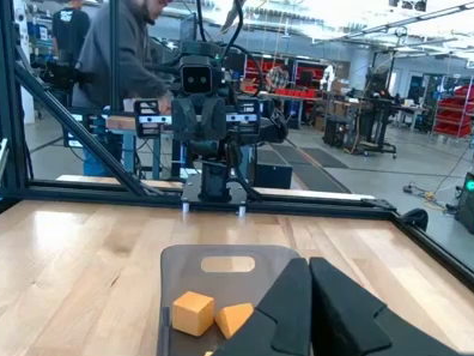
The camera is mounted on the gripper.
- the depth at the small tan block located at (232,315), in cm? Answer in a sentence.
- The small tan block located at (232,315) lies at roughly 38.8 cm from the camera.
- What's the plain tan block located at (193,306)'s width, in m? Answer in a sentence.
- Width-wise, the plain tan block located at (193,306) comes in at 0.041 m.
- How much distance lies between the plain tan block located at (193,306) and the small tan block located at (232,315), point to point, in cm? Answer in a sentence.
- The distance separating the plain tan block located at (193,306) and the small tan block located at (232,315) is roughly 4.0 cm.
